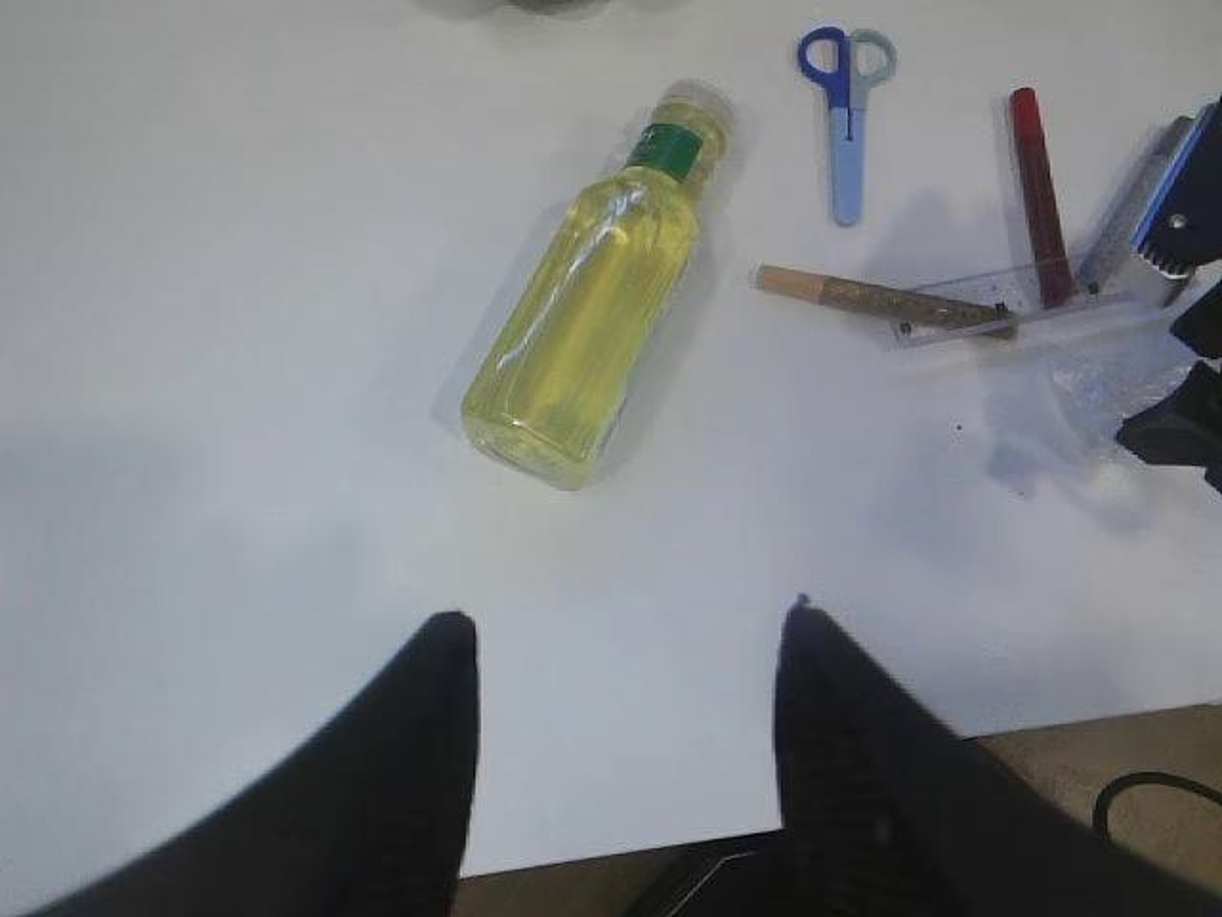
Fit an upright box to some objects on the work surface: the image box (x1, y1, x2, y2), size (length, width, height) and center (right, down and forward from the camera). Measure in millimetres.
yellow liquid bottle: [462, 82, 729, 489]; [237, 59, 58]; [8, -100, 441] mm

